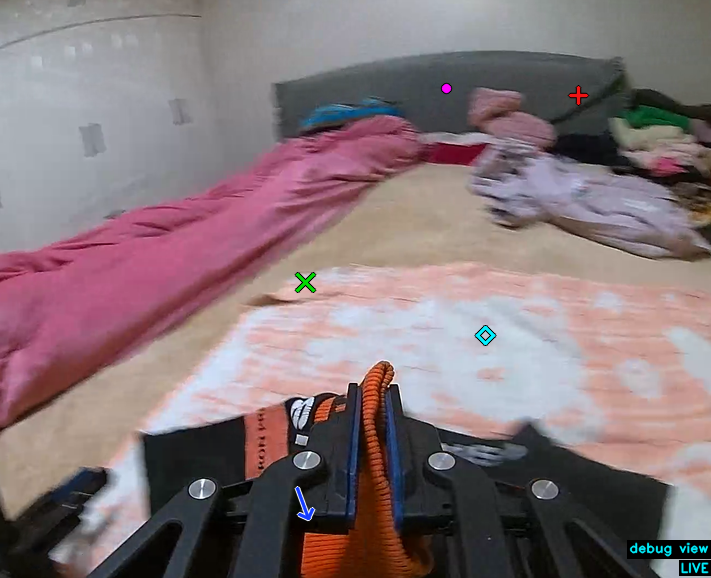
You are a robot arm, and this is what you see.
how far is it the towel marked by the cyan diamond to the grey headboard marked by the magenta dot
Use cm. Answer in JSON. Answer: {"estimate_cm": 171}
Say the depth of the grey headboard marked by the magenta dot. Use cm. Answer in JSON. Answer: {"estimate_cm": 159}
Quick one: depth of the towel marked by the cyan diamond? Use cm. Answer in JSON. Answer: {"estimate_cm": 41}
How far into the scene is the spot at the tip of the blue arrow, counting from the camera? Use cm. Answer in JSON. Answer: {"estimate_cm": 6}
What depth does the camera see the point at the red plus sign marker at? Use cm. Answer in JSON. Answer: {"estimate_cm": 129}
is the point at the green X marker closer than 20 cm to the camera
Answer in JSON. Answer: {"estimate": false}
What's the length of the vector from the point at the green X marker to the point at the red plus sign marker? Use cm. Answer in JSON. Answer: {"estimate_cm": 178}
